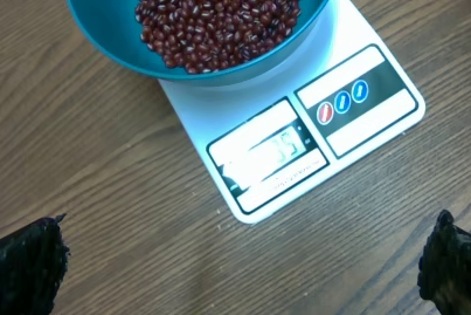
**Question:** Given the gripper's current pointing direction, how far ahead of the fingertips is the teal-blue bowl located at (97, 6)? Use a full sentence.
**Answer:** The axial distance from the jaws to the teal-blue bowl located at (97, 6) is 17.2 cm.

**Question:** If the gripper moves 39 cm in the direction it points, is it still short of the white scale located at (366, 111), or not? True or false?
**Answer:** false

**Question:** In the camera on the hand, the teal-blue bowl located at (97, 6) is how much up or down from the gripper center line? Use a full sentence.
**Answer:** In the end effector frame, the vertical misalignment between the approach axis and the teal-blue bowl located at (97, 6) is 2.4 cm up.

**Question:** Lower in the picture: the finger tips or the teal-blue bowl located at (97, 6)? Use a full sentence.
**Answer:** The finger tips are lower in the picture.

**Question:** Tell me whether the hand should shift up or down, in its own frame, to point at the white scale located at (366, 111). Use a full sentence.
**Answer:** In gripper coordinates, the vertical direction toward the white scale located at (366, 111) is down.

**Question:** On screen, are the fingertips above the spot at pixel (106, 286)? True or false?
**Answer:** True.

